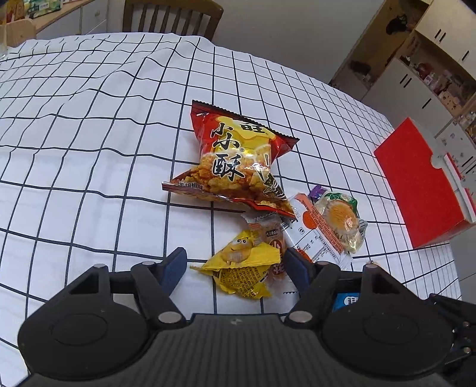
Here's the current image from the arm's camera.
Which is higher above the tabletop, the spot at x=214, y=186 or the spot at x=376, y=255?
The spot at x=214, y=186.
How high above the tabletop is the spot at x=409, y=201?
Approx. 3 cm.
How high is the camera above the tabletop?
Approx. 17 cm.
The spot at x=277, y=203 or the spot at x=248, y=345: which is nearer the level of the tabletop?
The spot at x=277, y=203.
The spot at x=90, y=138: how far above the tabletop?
Approx. 0 cm.
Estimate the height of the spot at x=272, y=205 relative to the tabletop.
Approx. 4 cm.
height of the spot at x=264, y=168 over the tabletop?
Approx. 6 cm.
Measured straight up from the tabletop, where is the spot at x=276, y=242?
Approx. 3 cm.
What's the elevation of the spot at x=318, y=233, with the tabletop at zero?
Approx. 3 cm.
